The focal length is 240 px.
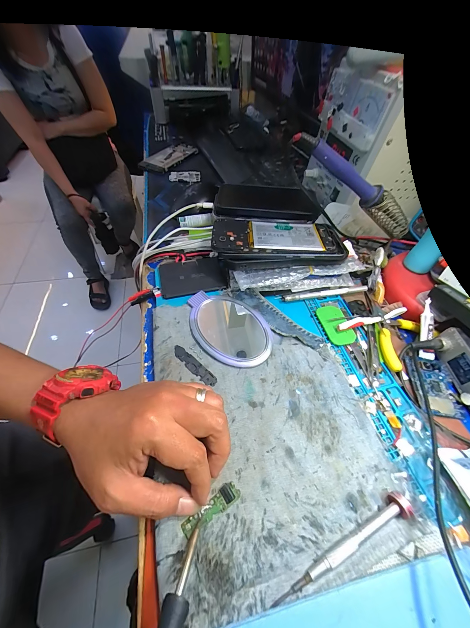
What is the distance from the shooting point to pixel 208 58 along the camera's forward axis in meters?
0.724

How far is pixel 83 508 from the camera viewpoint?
1.272 feet

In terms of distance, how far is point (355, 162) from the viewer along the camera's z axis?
331 millimetres

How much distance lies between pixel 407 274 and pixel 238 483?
346mm

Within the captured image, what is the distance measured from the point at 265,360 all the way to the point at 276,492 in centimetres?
12.0

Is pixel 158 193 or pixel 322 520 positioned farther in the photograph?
pixel 158 193

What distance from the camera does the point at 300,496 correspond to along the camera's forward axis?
198 millimetres

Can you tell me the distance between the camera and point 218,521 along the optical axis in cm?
18.6

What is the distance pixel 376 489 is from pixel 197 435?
0.524ft

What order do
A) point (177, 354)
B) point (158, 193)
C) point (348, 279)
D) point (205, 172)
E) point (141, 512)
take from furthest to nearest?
point (205, 172) > point (158, 193) > point (348, 279) > point (177, 354) > point (141, 512)

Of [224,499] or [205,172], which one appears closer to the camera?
[224,499]

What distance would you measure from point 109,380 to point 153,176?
0.492 m

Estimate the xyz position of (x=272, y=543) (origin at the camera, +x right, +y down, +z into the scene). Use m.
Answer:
(0.028, 0.173, 0.179)

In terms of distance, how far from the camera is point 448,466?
20.0 centimetres

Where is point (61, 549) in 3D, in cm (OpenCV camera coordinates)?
(-49.7, 67.3, 68.1)

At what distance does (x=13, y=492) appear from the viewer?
343mm

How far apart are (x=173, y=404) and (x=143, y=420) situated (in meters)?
0.026

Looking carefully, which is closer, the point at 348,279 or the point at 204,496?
the point at 204,496

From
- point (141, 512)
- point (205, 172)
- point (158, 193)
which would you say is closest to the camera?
point (141, 512)

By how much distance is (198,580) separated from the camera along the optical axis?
166 millimetres

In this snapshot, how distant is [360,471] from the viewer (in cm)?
21.0

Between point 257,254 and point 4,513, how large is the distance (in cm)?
51.2

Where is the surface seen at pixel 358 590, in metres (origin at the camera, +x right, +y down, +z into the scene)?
(0.085, 0.190, 0.164)
